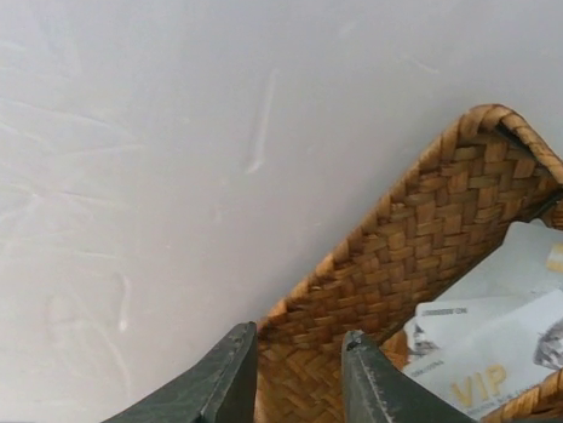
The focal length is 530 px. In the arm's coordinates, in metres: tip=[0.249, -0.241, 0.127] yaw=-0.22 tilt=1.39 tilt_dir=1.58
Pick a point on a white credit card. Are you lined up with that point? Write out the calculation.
White credit card: at (477, 372)
Spot straight below the gripper: (508, 389)
Error right in the picture ≈ -0.015 m
Error up in the picture ≈ 0.010 m
Picture right, in the arm's axes = (cos(yaw), sin(yaw)) = (cos(-0.22), sin(-0.22)) = (0.976, -0.218)
Picture up, in the arm's axes = (-sin(yaw), cos(yaw)) = (0.218, 0.976)
Move = error right · picture right + error up · picture up = -0.015 · (0.976, -0.218) + 0.010 · (0.218, 0.976) = (-0.012, 0.013) m
Target = tip + move = (0.249, -0.241) + (-0.012, 0.013) = (0.237, -0.228) m
Distance to move = √((-0.012)² + 0.013²) = 0.018 m
Lined up (within 0.02 m)? 0.018 < 0.02, so yes
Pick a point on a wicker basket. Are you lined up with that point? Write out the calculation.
Wicker basket: at (488, 178)
Spot straight below the gripper: (508, 389)
Error right in the picture ≈ 0.024 m (measured parallel to the ground, though from here the point appears left of the landing spot)
Error up in the picture ≈ 0.074 m
Picture right, in the arm's axes = (cos(yaw), sin(yaw)) = (cos(-0.22), sin(-0.22)) = (0.976, -0.218)
Picture up, in the arm's axes = (-sin(yaw), cos(yaw)) = (0.218, 0.976)
Move = error right · picture right + error up · picture up = 0.024 · (0.976, -0.218) + 0.074 · (0.218, 0.976) = (0.040, 0.067) m
Target = tip + move = (0.249, -0.241) + (0.040, 0.067) = (0.289, -0.174) m
Distance to move = √(0.040² + 0.067²) = 0.078 m
Lined up (within 0.02 m)? 0.078 ≥ 0.02, so no
